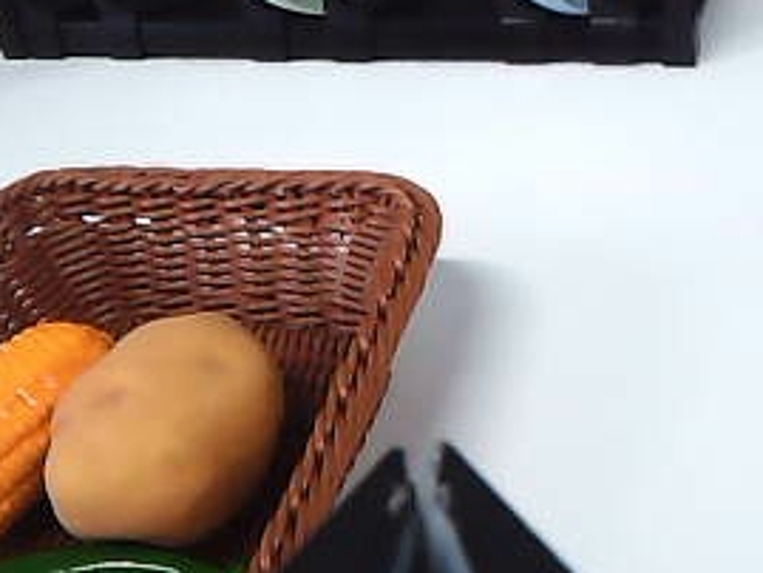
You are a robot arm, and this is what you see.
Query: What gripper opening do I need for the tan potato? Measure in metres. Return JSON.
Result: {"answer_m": 0.068}
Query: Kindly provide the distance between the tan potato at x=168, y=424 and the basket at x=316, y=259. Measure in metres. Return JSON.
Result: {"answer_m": 0.115}
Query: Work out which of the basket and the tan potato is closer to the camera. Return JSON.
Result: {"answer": "tan potato"}
